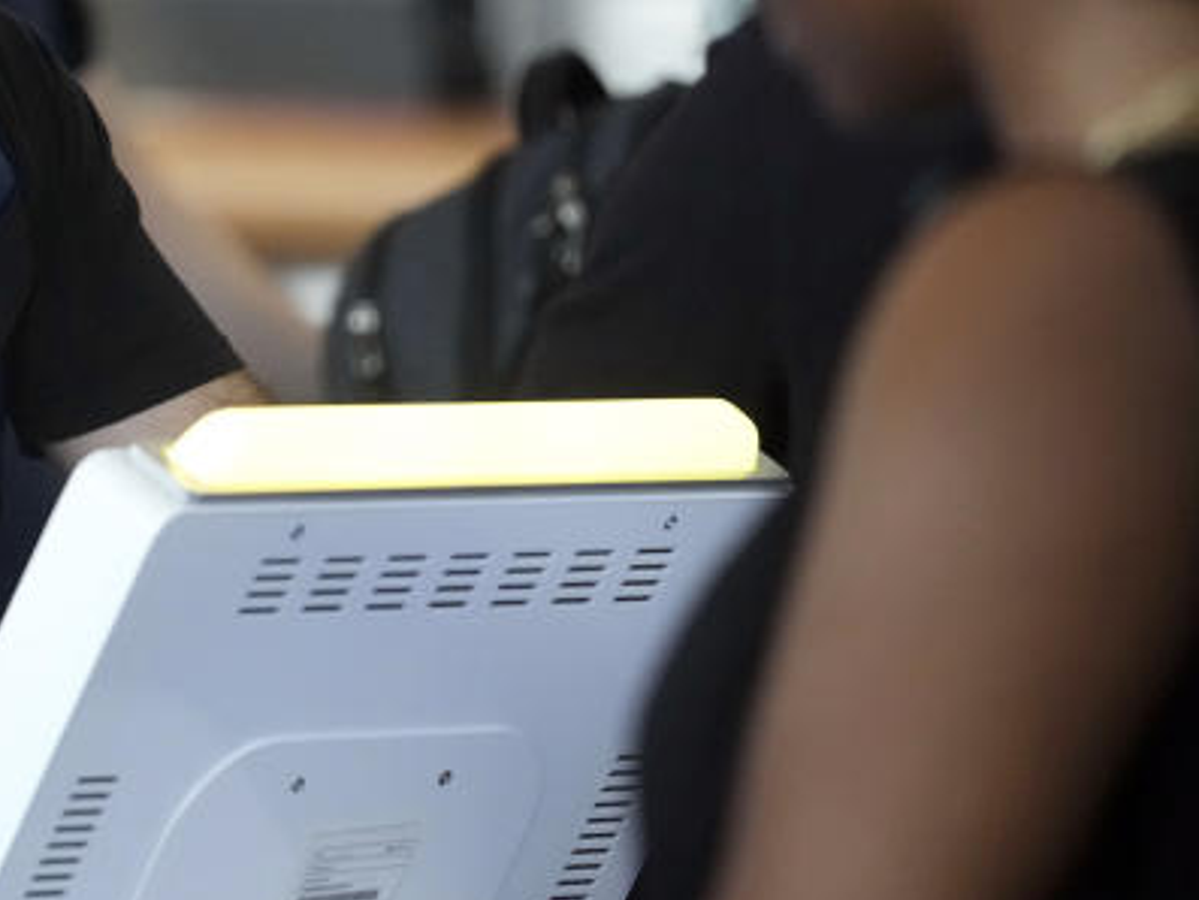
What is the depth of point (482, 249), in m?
6.64
